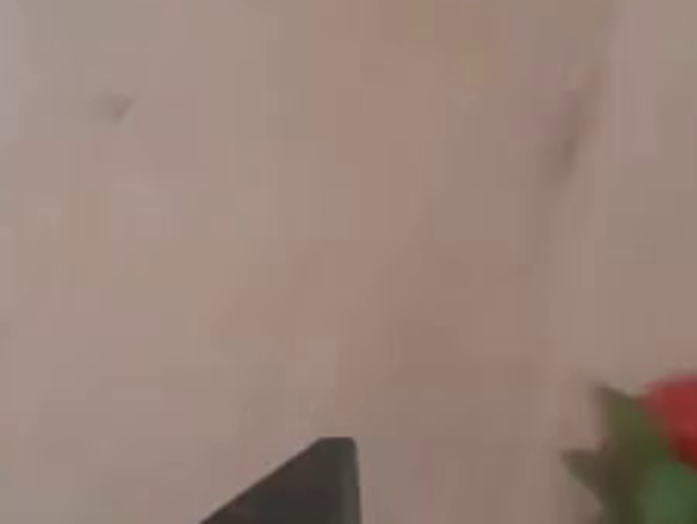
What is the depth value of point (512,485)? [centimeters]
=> roughly 15.5 cm
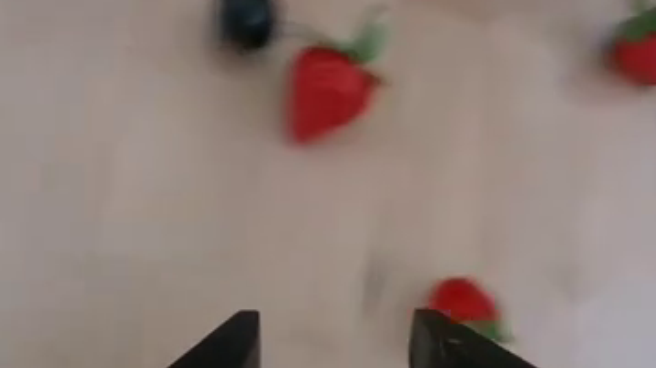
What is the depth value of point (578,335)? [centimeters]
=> roughly 25.0 cm
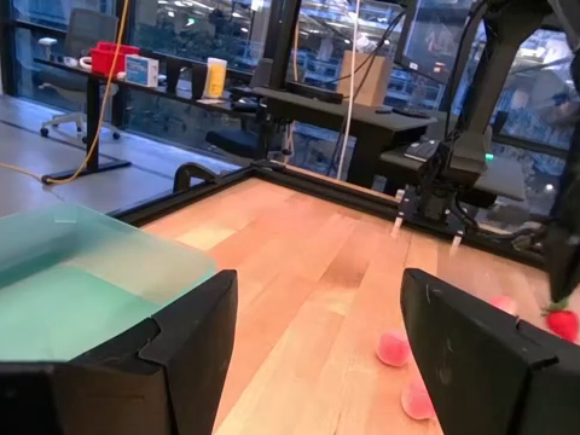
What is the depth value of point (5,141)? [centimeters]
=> roughly 319.6 cm
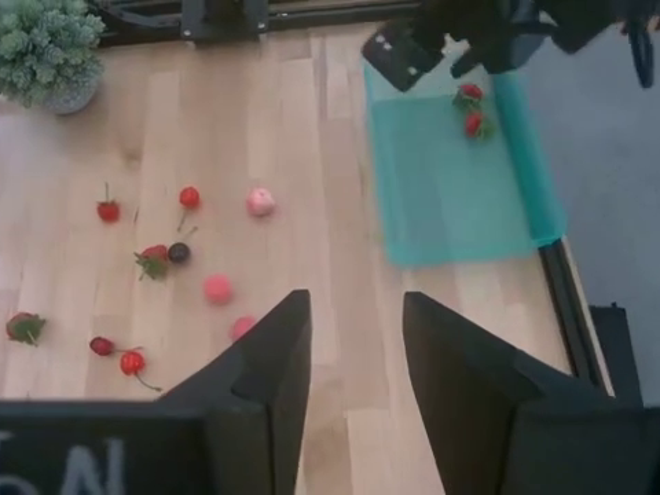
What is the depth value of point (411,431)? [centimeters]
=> roughly 46.2 cm
